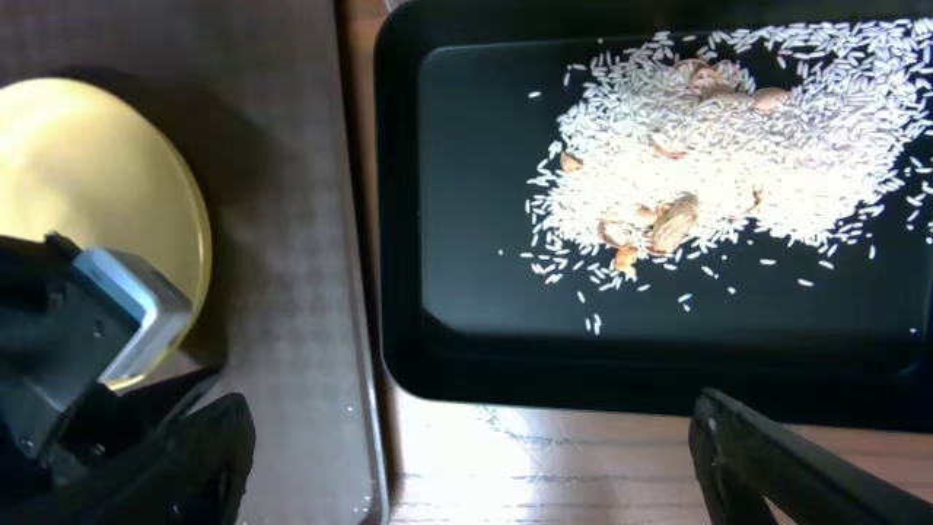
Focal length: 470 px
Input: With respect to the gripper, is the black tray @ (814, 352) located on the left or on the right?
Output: Right
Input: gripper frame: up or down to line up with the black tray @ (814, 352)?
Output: Down
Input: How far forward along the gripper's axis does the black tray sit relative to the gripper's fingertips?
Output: 123 millimeters
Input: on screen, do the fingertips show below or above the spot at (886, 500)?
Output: Above
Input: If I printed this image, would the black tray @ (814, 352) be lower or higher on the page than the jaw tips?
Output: Higher
